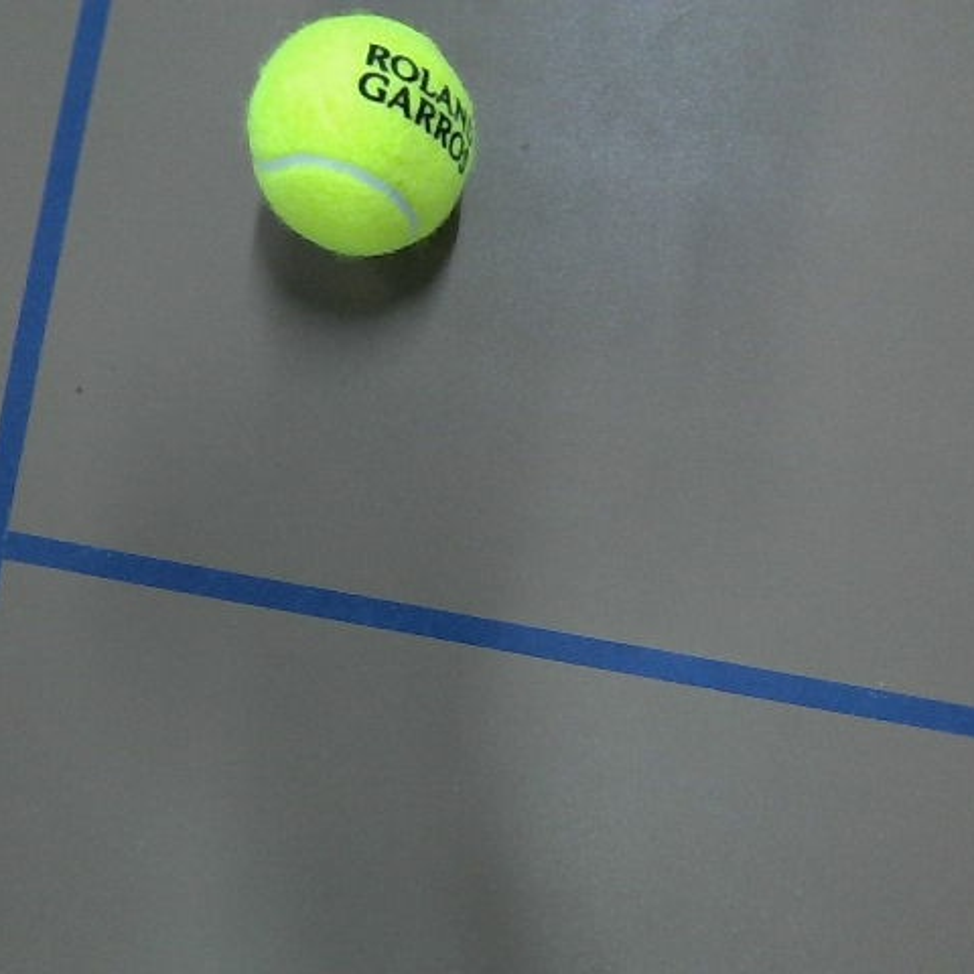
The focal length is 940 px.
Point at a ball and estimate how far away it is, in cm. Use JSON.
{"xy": [362, 122], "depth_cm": 25.8}
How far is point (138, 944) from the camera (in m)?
0.328
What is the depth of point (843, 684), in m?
0.321
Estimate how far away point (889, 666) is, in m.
0.320
